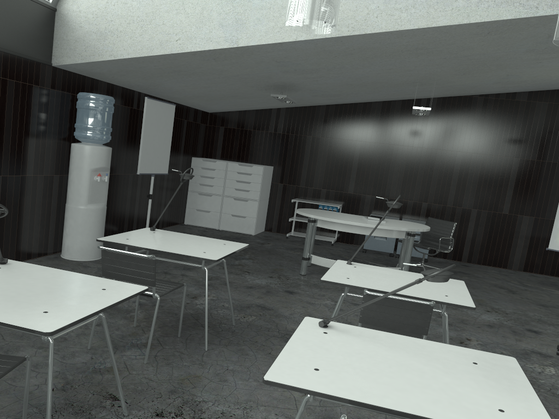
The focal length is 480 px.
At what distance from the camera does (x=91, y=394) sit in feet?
8.53

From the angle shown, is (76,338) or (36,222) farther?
(36,222)

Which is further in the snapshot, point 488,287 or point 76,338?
point 488,287

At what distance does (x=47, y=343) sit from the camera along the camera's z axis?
3.13 meters

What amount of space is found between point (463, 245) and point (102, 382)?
21.3ft

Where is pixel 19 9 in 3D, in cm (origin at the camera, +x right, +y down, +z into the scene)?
(-236, -182, 439)

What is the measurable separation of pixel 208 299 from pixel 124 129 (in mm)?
2954

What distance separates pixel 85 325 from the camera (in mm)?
3480

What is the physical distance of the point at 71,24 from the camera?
479 cm

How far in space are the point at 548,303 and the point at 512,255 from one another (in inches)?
77.2

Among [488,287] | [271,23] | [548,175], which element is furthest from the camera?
[548,175]

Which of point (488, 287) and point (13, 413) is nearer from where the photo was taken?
point (13, 413)

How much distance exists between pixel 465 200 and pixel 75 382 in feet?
21.7

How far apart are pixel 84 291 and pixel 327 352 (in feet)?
3.76

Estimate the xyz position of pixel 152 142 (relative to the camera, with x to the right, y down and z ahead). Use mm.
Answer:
(-1634, -864, 6207)

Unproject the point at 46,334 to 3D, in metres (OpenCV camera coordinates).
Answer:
(-0.83, 0.44, 1.72)

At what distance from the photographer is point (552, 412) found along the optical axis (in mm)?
3016

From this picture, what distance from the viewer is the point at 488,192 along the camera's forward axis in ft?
25.2

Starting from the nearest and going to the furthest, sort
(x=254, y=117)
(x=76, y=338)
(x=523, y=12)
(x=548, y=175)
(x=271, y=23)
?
1. (x=76, y=338)
2. (x=523, y=12)
3. (x=271, y=23)
4. (x=548, y=175)
5. (x=254, y=117)

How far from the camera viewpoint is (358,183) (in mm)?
8168

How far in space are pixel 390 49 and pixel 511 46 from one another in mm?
1174

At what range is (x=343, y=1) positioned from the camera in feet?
13.6

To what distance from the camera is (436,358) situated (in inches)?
75.4
